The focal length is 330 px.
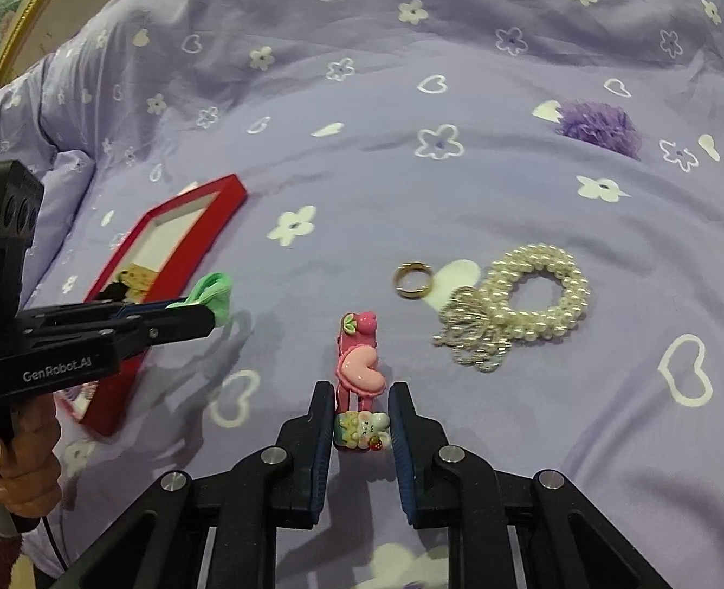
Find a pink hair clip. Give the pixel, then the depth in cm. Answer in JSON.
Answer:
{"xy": [360, 367], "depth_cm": 12.4}

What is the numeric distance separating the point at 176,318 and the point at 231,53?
502mm

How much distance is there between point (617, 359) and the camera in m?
0.12

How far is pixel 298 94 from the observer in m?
0.42

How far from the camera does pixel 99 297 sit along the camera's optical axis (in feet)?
1.03

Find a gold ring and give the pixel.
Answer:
(414, 277)

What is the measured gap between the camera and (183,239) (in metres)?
0.27

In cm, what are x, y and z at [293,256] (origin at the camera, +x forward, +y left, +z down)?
(24.5, 5.1, -2.9)

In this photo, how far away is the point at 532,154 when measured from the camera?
227 millimetres

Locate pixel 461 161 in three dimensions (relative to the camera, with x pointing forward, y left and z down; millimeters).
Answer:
(247, -81, -108)

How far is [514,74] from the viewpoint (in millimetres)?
306

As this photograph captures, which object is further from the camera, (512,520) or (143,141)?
(143,141)

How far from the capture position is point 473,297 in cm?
17.1

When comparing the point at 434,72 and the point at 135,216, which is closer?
the point at 434,72

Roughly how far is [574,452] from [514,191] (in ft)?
0.57

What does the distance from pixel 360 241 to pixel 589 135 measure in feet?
0.70

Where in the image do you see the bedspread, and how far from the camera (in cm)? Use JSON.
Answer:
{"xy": [405, 95], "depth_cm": 34.6}

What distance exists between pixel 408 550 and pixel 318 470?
0.07 m

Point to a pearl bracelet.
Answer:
[536,290]

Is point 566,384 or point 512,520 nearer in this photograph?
point 512,520

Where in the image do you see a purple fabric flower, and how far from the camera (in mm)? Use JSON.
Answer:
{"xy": [597, 126], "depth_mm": 197}

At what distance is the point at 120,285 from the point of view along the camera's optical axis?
303 mm
